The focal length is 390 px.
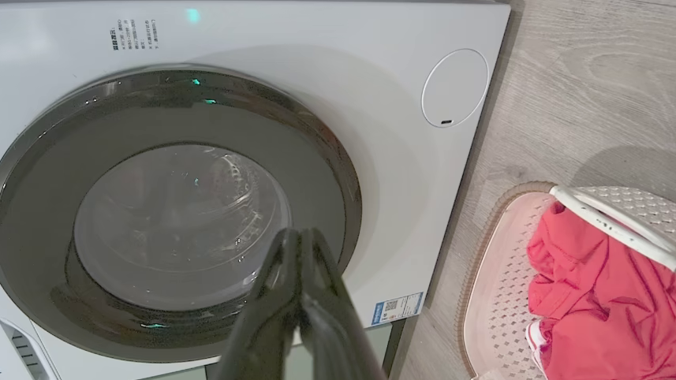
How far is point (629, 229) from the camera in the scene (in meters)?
0.324

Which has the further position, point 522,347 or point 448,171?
point 448,171

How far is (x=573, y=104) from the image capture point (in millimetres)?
513

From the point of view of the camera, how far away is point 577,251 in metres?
0.423

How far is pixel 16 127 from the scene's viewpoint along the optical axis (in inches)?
15.17

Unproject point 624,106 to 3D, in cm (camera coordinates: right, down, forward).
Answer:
(31.8, -9.3, 45.6)

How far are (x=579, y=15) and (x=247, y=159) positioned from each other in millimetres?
452

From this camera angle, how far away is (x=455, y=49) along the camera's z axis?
0.544m

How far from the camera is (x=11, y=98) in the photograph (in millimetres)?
371

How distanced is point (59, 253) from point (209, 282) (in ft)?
0.745

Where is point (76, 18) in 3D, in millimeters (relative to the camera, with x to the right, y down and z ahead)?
(-269, -177, 362)

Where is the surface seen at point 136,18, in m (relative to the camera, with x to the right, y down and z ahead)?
(-0.213, -0.182, 0.380)

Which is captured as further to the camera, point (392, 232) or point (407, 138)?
point (392, 232)

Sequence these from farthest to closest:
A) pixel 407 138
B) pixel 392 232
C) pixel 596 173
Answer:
1. pixel 392 232
2. pixel 407 138
3. pixel 596 173

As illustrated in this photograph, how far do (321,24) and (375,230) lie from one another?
35.0cm

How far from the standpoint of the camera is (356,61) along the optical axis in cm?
49.5

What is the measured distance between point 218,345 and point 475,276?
16.55 inches

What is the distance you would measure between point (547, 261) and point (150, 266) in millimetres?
538

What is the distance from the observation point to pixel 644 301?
403 mm

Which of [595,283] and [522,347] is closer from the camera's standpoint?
[595,283]

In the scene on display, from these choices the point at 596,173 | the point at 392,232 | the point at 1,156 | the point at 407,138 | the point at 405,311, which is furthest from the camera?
the point at 405,311

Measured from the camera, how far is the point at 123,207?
0.504 metres

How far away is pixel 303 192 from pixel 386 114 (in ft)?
0.526
